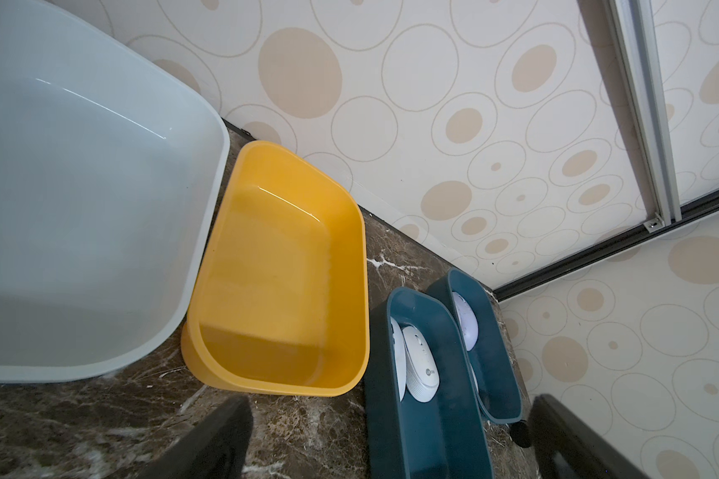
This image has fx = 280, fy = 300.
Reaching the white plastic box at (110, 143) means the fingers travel 9.9 inches left, 2.2 inches up and 8.1 inches forward.
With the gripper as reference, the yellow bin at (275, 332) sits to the left.
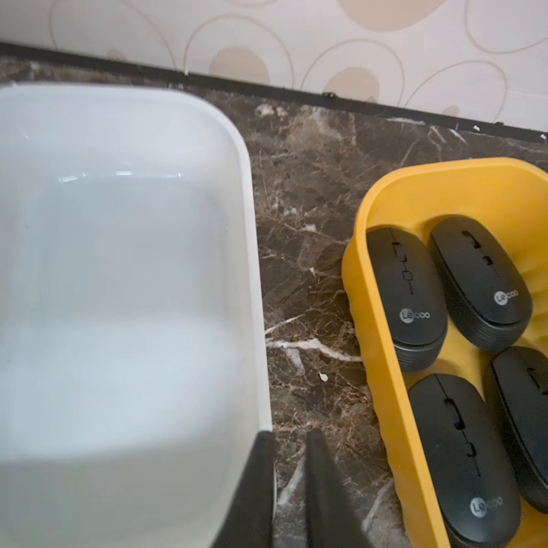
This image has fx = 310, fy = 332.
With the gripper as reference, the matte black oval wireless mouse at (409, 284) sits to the right.
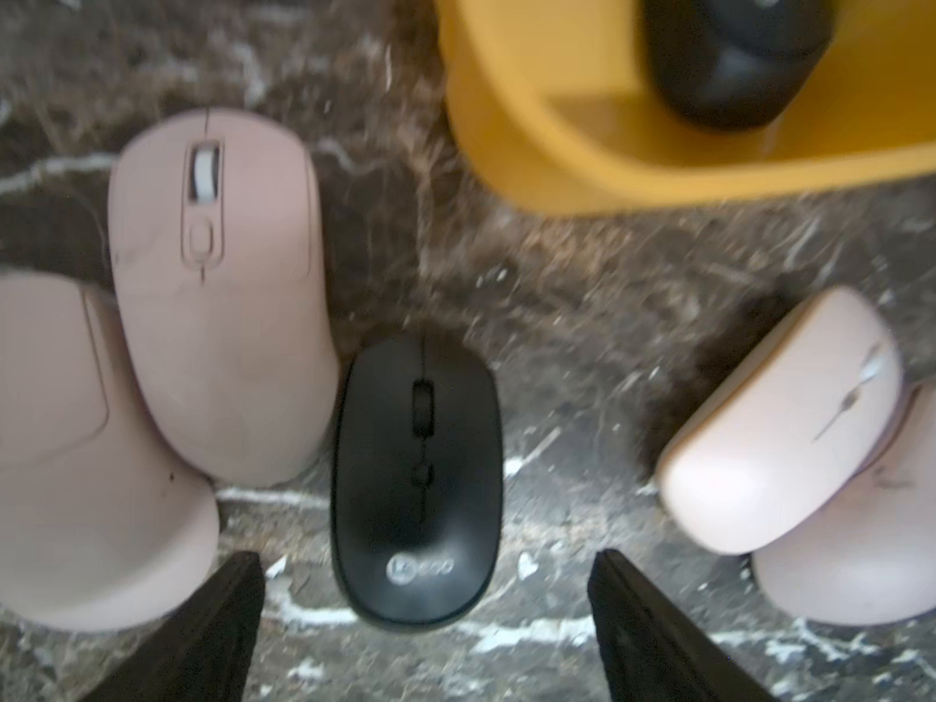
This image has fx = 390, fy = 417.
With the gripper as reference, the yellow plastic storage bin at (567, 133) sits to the right.
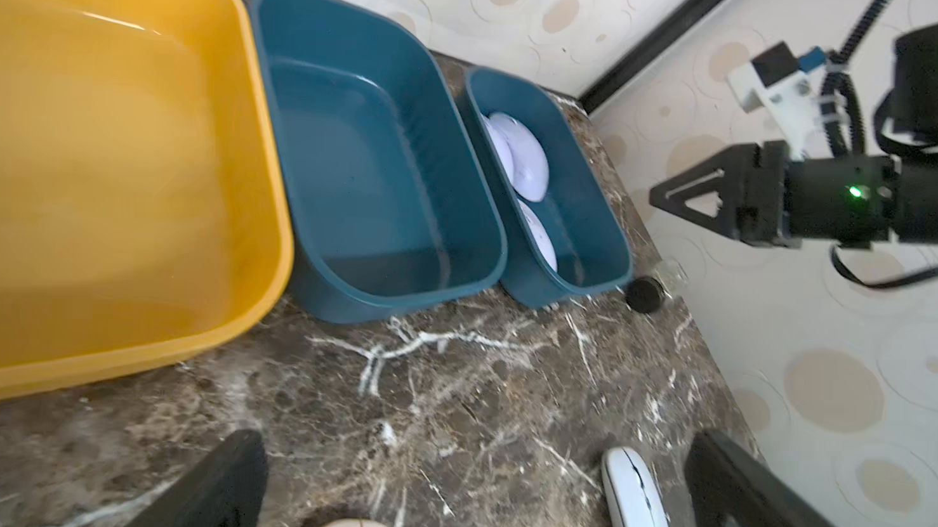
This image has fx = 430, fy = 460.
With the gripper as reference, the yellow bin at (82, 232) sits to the left.
